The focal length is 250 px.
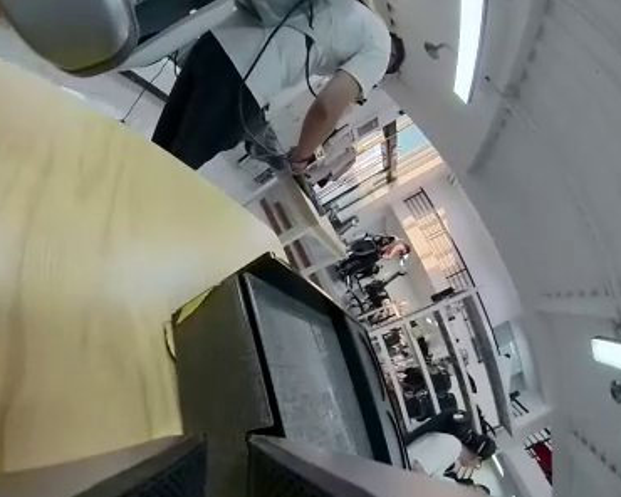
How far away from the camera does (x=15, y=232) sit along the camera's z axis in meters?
0.157

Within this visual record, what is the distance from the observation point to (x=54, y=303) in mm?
164

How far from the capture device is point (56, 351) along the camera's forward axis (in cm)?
14.1

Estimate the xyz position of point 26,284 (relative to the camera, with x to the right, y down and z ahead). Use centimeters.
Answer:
(-26.7, 1.8, 14.5)

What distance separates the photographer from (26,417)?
8.7cm

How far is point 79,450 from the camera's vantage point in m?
0.109

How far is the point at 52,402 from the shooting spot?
114 millimetres

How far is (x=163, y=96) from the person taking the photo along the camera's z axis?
3.987 m

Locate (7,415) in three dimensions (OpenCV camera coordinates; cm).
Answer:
(-22.5, 11.8, 7.4)

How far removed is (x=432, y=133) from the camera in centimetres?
588.0

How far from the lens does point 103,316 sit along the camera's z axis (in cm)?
20.8
